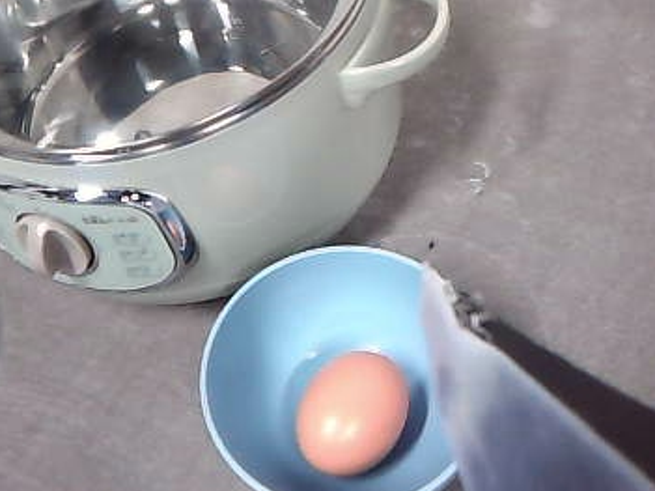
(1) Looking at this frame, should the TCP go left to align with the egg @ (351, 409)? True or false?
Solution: false
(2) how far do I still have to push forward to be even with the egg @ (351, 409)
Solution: 17.4 cm.
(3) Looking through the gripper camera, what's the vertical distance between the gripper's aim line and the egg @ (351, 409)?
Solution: Estimate: 15.9 cm down.
